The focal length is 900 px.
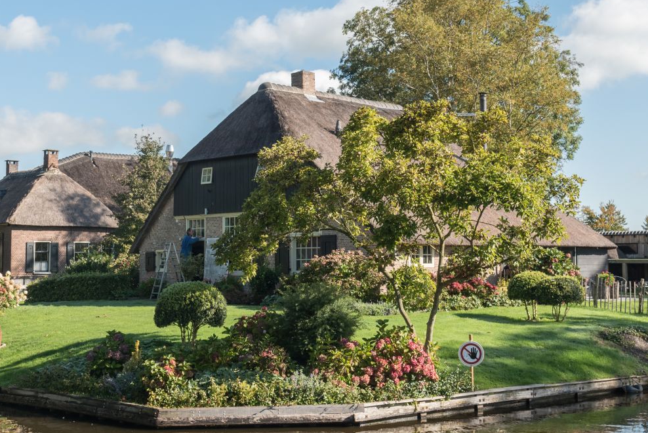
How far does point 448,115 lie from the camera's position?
2055cm

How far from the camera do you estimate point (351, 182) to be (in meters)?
19.5

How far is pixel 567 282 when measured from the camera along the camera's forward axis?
2977 centimetres

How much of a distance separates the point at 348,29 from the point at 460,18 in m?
7.83

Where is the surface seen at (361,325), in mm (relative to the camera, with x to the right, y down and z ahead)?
(888, 2577, 21388)

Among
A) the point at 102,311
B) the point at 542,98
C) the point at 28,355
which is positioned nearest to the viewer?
the point at 28,355

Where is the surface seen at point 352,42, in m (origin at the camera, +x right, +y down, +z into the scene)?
(1.78, -11.02, 57.00)

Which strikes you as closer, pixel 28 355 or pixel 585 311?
pixel 28 355

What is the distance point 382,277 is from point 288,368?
9.42 meters

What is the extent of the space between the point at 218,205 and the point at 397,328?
62.0ft

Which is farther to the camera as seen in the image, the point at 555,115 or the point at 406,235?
the point at 555,115

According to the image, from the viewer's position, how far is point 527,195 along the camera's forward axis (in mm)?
18545

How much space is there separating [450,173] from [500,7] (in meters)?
36.4

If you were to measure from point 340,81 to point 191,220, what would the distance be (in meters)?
23.0

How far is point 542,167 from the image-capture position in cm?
2003

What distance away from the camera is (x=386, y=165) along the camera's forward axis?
1901 cm

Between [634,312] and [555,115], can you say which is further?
[555,115]

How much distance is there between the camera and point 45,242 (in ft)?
163

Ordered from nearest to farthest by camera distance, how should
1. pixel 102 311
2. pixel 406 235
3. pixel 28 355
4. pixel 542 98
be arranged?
pixel 406 235
pixel 28 355
pixel 102 311
pixel 542 98

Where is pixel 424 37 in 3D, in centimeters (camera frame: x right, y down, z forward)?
(547, -975, 4936)

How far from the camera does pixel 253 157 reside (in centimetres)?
3680

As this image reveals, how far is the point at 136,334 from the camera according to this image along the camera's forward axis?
926 inches

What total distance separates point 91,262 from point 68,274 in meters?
2.67
